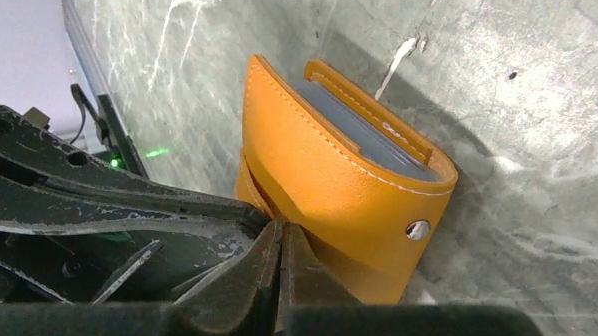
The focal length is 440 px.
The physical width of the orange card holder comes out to 46 mm.
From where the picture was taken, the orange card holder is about 117 mm away.
